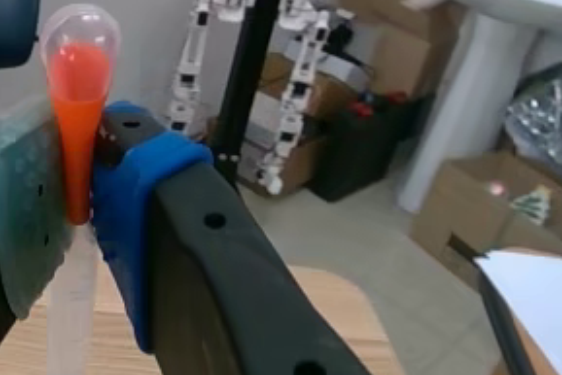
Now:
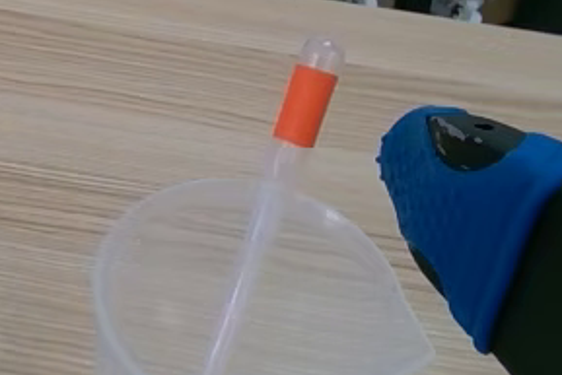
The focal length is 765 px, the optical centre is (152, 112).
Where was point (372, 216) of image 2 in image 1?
out of view
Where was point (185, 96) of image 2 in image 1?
out of view
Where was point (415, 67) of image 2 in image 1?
hidden
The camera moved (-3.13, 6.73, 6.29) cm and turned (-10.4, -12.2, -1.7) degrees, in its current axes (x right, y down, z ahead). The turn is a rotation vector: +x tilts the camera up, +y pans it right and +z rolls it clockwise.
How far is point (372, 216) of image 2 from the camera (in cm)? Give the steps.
In image 1: out of view, so can't triangulate
Depth ≈ 34.4 cm
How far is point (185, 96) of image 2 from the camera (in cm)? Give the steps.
In image 1: out of view, so can't triangulate
Depth ≈ 40.1 cm
